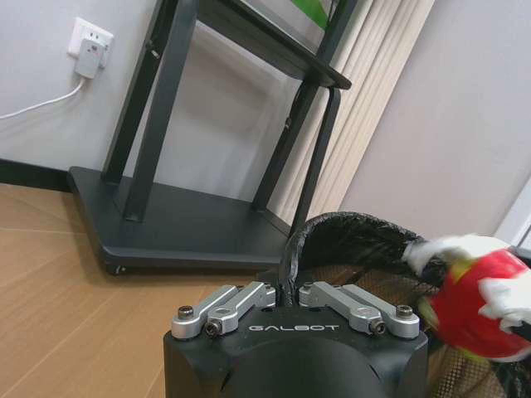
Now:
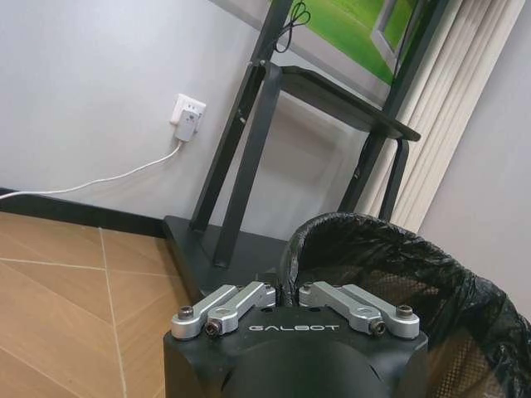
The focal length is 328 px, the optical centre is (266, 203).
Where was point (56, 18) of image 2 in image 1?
out of view
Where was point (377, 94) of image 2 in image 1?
[310, 38]
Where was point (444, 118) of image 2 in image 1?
[377, 69]
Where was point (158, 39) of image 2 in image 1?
out of view
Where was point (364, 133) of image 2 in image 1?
[297, 81]
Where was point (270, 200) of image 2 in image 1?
[196, 151]
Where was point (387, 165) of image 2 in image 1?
[319, 115]
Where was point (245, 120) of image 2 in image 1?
[158, 54]
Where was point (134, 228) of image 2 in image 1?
[33, 181]
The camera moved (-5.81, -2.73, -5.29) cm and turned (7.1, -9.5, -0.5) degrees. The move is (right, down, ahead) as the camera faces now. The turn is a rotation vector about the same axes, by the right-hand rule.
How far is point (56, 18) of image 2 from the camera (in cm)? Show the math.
Same point in image 1: out of view, so can't triangulate
Depth by eye ≈ 73.0 cm
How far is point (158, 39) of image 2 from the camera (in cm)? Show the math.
Same point in image 1: out of view, so can't triangulate
Depth by eye ≈ 83.8 cm
